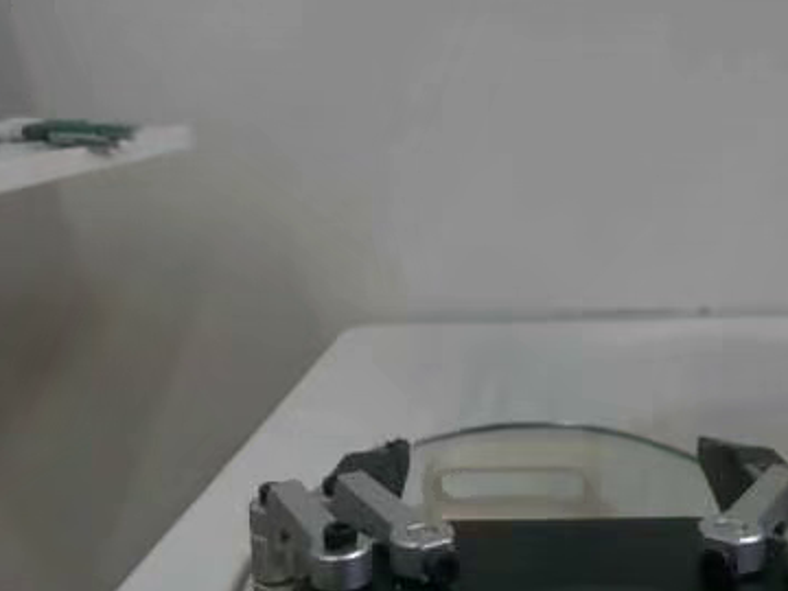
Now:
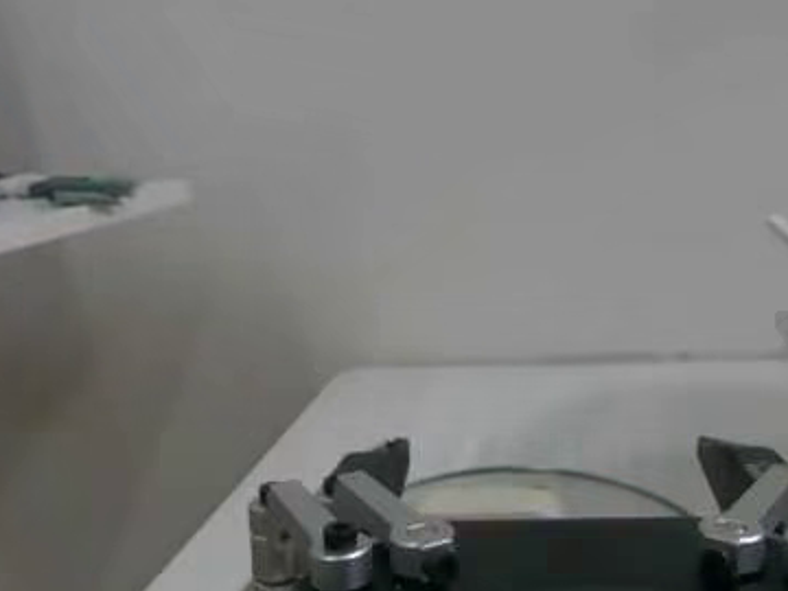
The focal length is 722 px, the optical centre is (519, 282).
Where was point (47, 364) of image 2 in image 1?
[46, 319]
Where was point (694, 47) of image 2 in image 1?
out of view
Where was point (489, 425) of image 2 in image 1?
[504, 381]
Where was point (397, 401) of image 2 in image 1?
[407, 359]
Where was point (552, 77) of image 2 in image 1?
[571, 20]
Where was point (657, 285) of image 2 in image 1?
[676, 240]
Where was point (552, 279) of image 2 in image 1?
[567, 232]
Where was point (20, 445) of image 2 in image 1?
[21, 402]
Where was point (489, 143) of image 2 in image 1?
[503, 90]
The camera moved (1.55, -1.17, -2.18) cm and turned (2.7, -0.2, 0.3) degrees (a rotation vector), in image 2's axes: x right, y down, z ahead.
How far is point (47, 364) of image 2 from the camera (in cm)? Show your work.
Match in image 1: (46, 319)
Lens distortion: small
Corrected for the turn = (46, 319) rotated by (-2.7, 0.2, -0.3) degrees = (48, 356)
Parallax in y = 356 - 364 = -8 px, too small to triangulate
Estimated depth ≈ 80.0 cm
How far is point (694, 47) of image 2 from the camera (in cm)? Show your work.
Match in image 1: out of view, so can't triangulate
Estimated depth ≈ 64.0 cm
